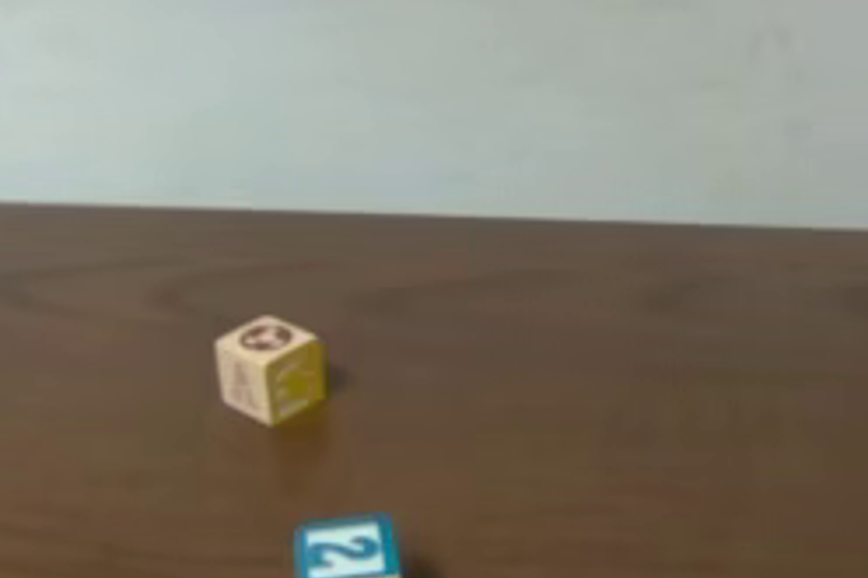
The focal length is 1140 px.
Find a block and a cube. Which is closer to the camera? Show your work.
Block: pixel (348, 548), depth ≈ 33.9 cm
Cube: pixel (271, 355), depth ≈ 44.2 cm
Depths: 33.9 < 44.2
Closer: block
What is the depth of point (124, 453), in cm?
44.0
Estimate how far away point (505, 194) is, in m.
0.650
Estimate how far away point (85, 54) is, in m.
0.655
